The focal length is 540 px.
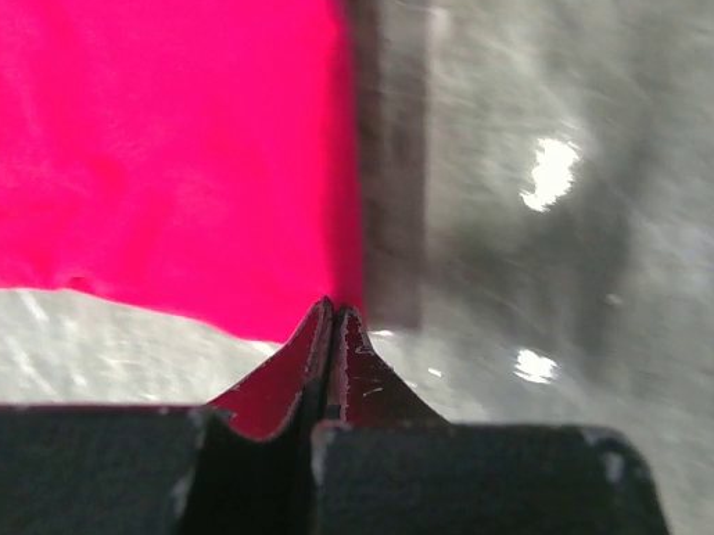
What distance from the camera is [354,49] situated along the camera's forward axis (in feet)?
0.530

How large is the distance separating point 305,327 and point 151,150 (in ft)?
0.397

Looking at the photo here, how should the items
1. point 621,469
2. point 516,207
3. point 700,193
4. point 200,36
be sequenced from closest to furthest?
point 621,469
point 700,193
point 516,207
point 200,36

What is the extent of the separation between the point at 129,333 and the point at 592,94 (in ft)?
0.730

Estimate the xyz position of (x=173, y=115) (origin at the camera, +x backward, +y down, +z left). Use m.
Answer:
(-0.197, -0.056, 0.067)

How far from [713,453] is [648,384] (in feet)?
0.073

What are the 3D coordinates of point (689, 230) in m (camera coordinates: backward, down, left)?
(-0.127, -0.009, -0.079)

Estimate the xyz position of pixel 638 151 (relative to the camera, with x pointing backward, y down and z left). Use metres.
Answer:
(-0.128, -0.028, -0.068)

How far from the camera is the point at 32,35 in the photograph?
8.84 inches

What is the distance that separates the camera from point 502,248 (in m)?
0.152

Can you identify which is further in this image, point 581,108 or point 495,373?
point 495,373

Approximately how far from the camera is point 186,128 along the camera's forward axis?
0.641 feet

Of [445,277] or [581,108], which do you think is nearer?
[581,108]

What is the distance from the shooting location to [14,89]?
24.0 centimetres

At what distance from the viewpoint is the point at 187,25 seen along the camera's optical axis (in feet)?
0.601

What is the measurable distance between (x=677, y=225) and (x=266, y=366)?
10.1 centimetres

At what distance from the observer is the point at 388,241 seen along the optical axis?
0.563ft

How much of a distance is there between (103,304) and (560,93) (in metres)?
0.227

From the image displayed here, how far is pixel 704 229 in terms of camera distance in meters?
0.125

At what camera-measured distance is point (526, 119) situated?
0.460 ft

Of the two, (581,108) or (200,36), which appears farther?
(200,36)

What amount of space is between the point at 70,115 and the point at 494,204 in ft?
0.594

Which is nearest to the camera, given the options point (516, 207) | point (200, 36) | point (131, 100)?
point (516, 207)
